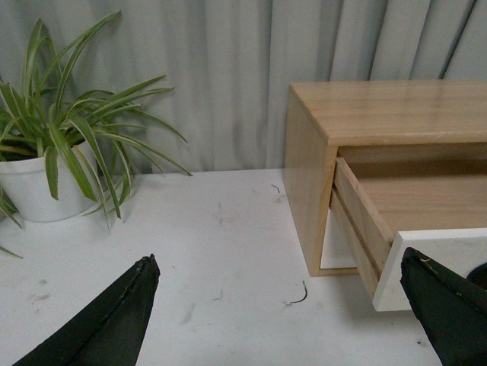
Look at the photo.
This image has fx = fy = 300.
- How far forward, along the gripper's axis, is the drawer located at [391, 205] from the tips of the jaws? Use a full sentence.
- In the pointing direction, the distance still to close between the jaws and the drawer is 8.8 in.
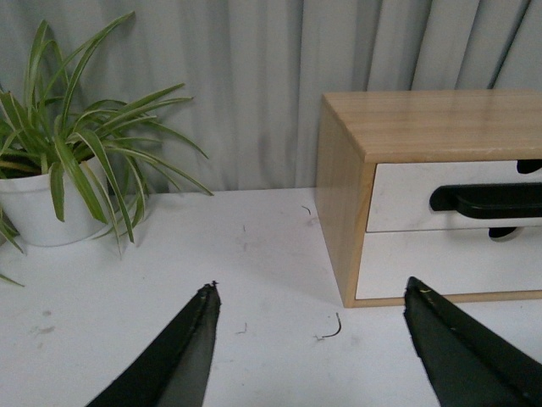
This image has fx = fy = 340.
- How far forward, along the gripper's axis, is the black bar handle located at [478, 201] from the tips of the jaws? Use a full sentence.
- In the pointing direction, the distance still to close between the jaws and the black bar handle located at [478, 201] is 7.8 in.
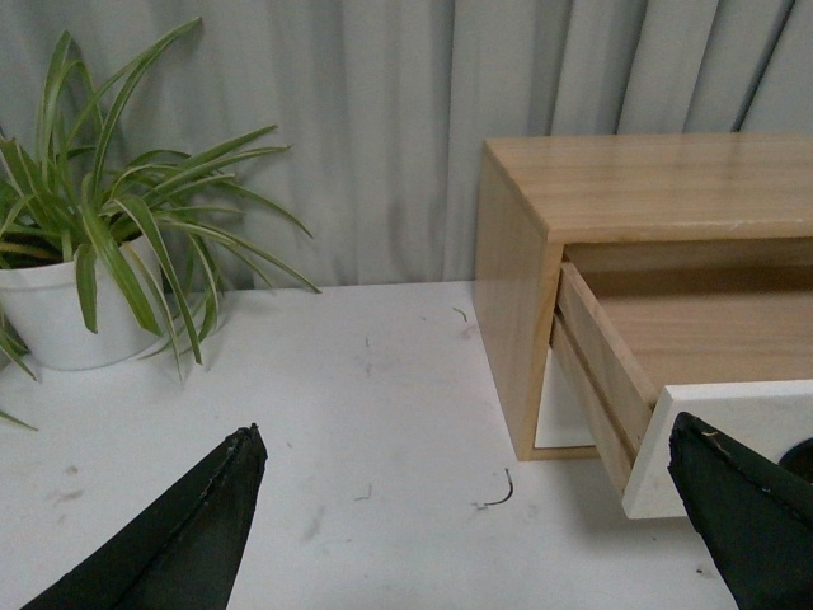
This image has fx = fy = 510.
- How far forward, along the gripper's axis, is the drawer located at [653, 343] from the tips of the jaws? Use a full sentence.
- In the pointing direction, the distance still to close between the jaws and the drawer is 8.7 in.
